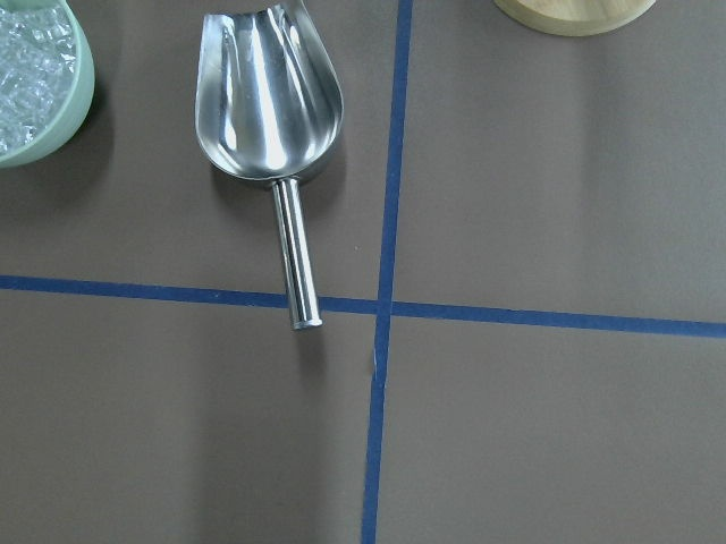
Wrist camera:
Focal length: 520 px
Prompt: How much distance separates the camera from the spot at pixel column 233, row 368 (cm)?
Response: About 36.7 centimetres

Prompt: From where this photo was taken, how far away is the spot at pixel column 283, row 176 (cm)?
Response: About 32.5 centimetres

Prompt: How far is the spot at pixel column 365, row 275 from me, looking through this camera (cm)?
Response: About 36.9 centimetres

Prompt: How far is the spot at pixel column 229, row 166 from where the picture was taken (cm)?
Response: About 33.8 centimetres

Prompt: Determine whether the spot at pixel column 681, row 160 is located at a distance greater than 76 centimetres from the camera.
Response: No

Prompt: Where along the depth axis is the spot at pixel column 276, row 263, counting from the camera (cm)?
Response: About 37.2 centimetres

